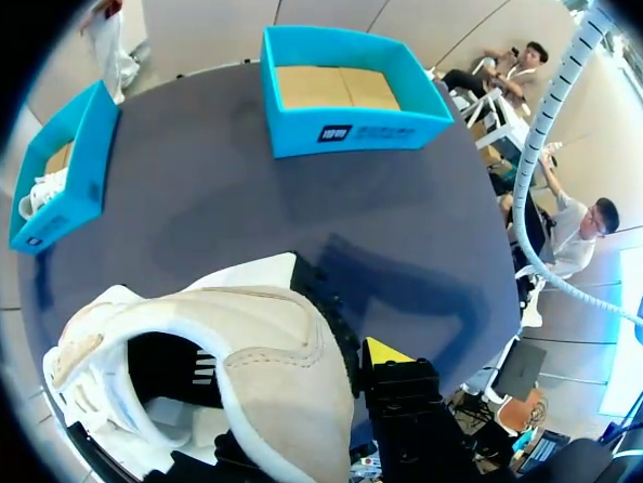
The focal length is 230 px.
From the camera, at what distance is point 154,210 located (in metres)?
0.350

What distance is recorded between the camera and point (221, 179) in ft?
1.287

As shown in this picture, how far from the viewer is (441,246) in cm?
48.7

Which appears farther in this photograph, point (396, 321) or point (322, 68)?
point (322, 68)

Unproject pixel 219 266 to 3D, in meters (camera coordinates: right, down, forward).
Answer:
(-0.179, 0.041, 0.367)

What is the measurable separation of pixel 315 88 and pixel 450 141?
426 millimetres

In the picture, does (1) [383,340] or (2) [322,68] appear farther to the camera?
(2) [322,68]

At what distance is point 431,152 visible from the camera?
1.750 feet

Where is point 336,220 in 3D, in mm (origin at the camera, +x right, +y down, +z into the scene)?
(27, -40, 433)

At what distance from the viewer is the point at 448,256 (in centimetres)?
48.8

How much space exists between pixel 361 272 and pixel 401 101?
0.482 m

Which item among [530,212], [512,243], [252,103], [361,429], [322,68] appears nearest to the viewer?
[361,429]

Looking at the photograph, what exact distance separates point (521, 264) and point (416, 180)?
3.542 feet

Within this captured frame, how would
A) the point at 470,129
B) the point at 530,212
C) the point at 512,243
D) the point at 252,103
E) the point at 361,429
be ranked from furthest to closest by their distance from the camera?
the point at 470,129
the point at 512,243
the point at 530,212
the point at 252,103
the point at 361,429

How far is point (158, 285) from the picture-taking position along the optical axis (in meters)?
0.332

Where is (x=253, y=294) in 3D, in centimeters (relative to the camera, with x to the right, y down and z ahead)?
(-2.6, 1.9, 8.2)

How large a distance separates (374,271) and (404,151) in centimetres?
31.1

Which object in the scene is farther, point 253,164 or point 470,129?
point 470,129

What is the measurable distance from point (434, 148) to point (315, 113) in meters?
0.398

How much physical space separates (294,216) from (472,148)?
25.03 inches

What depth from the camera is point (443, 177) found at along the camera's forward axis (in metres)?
0.528

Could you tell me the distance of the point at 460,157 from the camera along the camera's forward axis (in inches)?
22.33

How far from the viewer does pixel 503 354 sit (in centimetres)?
87.4
